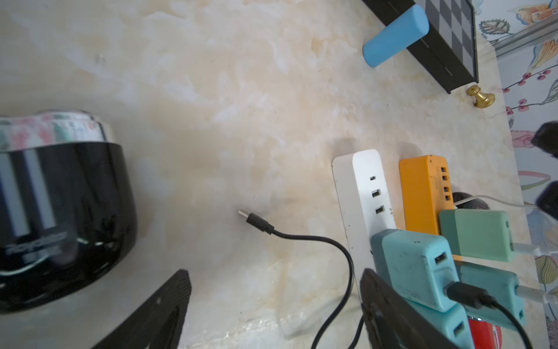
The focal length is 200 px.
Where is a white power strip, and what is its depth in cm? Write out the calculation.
Pixel: (363, 195)
Edge pixels: (343, 224), (392, 213)
Span in the image = sqrt((392 - 343)^2 + (224 - 213)^2) = 50 px
True span ≈ 4.4 cm
Depth = focal length * true span / span in the image = 200 * 4.4 / 50 = 17.6 cm
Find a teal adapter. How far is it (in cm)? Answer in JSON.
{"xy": [413, 259], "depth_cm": 13.0}
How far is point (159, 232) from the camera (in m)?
0.114
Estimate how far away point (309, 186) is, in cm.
17.1
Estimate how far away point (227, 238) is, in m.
0.132
